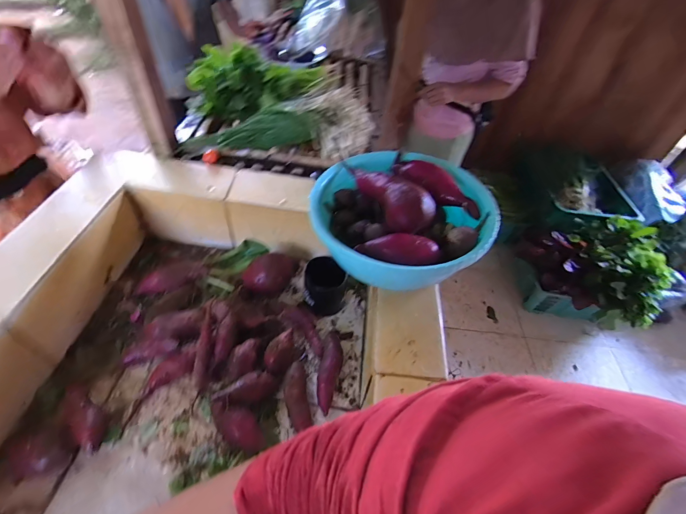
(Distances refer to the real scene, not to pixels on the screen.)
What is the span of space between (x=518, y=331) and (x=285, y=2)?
193.6 centimetres

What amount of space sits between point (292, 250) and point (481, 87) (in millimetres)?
944

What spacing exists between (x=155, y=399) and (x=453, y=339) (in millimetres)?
1264

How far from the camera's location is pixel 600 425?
0.484 feet

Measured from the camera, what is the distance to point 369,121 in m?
0.778

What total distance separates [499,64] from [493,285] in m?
1.100

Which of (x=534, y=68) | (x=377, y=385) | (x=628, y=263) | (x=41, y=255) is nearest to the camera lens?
(x=377, y=385)

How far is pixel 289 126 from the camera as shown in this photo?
0.762 m

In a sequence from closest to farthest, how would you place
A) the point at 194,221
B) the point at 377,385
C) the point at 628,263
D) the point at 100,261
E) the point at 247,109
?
the point at 377,385 < the point at 100,261 < the point at 194,221 < the point at 247,109 < the point at 628,263

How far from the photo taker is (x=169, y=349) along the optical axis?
21.83 inches

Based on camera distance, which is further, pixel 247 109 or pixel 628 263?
pixel 628 263

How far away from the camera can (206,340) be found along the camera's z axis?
0.558 metres

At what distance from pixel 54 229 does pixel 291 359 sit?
44.4 cm

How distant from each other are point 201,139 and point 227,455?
0.622m

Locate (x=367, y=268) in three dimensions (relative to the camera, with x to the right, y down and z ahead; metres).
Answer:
(0.034, 0.017, 0.490)

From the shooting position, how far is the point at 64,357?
561 mm

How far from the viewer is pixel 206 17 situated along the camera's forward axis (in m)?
1.412

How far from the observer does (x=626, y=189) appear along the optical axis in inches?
80.63

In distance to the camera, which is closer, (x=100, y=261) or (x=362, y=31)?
(x=100, y=261)

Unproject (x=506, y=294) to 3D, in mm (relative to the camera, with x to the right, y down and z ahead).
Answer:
(848, 196, 1786)

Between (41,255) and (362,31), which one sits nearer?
(41,255)

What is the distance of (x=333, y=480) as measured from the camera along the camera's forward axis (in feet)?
0.743

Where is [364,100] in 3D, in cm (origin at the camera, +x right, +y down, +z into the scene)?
(6.3, -46.6, 101.9)
